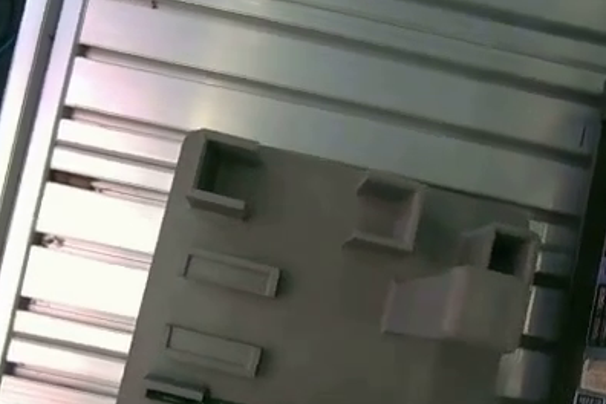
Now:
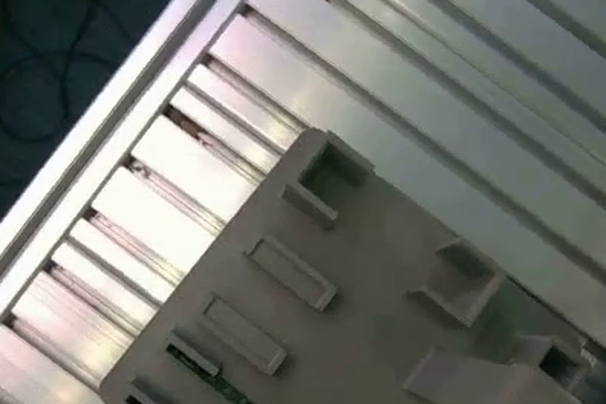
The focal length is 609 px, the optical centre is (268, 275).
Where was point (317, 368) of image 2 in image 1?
[295, 349]
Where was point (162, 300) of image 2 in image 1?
[127, 352]
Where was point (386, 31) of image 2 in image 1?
[225, 11]
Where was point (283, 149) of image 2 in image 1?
[175, 163]
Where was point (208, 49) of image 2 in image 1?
[64, 101]
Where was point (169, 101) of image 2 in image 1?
[49, 166]
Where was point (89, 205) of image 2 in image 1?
[20, 295]
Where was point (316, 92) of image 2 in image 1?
[183, 97]
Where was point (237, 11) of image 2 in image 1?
[75, 54]
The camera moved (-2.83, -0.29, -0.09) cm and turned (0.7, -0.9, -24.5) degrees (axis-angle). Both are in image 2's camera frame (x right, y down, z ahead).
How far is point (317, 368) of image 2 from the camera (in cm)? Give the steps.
In image 1: (295, 349)
Lens distortion: small
Without the rotation = (295, 349) rotated by (-0.7, 0.9, 24.5) degrees = (270, 363)
Disparity in x = 270 − 317 = -47 px
Pixels from centre = 270 − 268 = 2 px
Depth = (focal length × move right − pixels from centre × move ahead) ÷ disparity = (609 × (-2.83) − 2 × (-0.09)) ÷ (-47) = (-1723.47 − (-0.18)) ÷ (-47) = -1723.29 ÷ (-47) = 36.7 cm
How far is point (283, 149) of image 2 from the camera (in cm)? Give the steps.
In image 1: (175, 163)
Lens distortion: small
Without the rotation = (175, 163) rotated by (-0.7, 0.9, 24.5) degrees = (238, 144)
Disparity in x = 238 − 283 = -45 px
Pixels from centre = 238 − 268 = -30 px
Depth = (focal length × move right − pixels from centre × move ahead) ÷ disparity = (609 × (-2.83) − (-30) × (-0.09)) ÷ (-45) = (-1723.47 − 2.7) ÷ (-45) = -1726.17 ÷ (-45) = 38.4 cm
